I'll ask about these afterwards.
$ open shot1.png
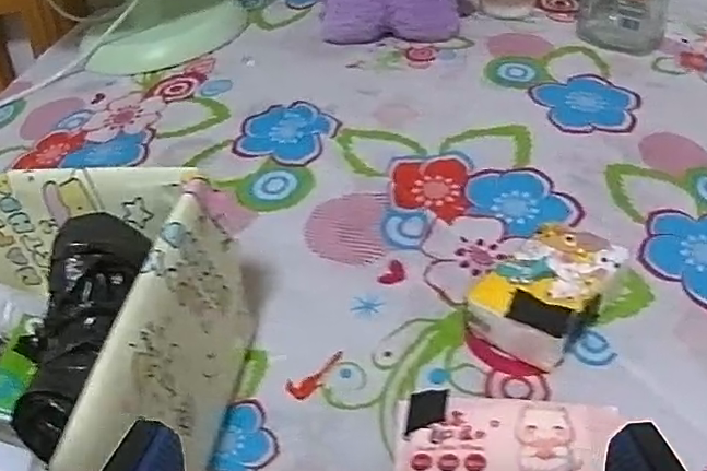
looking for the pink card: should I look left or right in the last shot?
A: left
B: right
B
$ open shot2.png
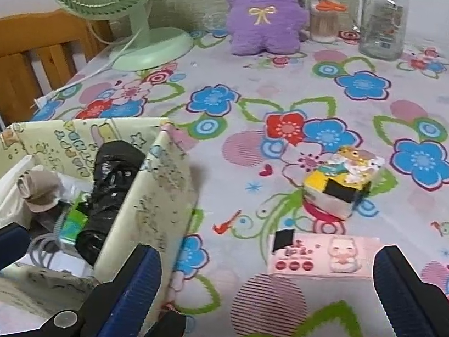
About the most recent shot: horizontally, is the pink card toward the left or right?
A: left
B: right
B
